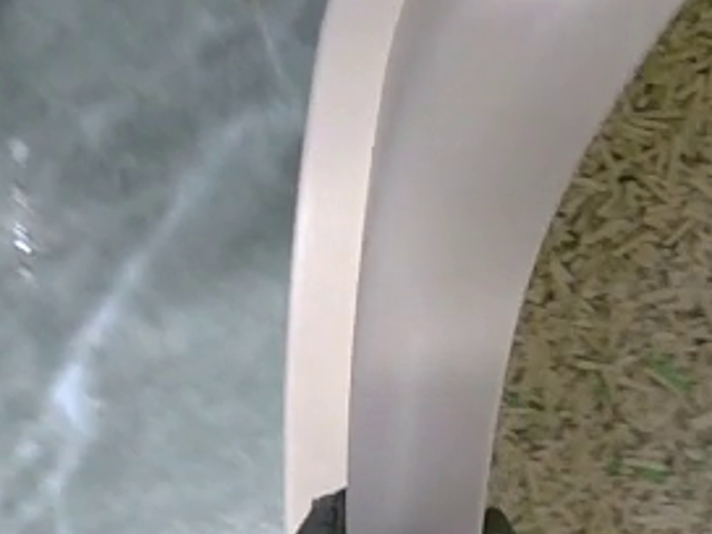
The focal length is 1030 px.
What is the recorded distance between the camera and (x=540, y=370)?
22.0 centimetres

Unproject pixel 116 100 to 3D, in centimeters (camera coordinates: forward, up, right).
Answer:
(25.1, 3.7, -5.4)

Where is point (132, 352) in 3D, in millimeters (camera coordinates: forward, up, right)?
(257, -21, -54)

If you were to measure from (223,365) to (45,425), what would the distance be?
49 millimetres

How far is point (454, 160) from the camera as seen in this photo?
0.305ft

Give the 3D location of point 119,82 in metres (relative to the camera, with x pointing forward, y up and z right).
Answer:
(0.250, 0.041, -0.053)

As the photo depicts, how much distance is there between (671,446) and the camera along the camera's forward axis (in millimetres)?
222

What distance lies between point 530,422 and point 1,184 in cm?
13.7

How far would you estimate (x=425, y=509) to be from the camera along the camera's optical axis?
0.332 ft

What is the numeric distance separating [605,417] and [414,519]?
130mm

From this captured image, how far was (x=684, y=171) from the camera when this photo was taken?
0.703ft

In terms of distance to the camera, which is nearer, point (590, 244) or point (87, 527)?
point (590, 244)

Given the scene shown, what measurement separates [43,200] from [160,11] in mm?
52

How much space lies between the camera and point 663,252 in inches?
8.54

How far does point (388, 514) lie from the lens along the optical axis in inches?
4.03

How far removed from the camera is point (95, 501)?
263mm

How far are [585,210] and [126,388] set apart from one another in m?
0.12

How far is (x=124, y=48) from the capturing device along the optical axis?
0.817 ft

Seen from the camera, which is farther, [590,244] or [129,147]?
[129,147]

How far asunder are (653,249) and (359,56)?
7.3cm
